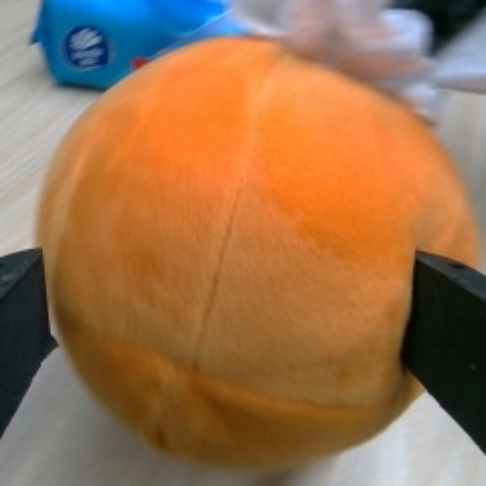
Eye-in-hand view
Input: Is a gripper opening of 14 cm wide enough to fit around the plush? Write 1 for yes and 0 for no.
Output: 1
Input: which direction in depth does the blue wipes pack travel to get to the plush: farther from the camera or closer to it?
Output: Closer
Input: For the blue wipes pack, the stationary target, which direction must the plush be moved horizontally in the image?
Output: Left
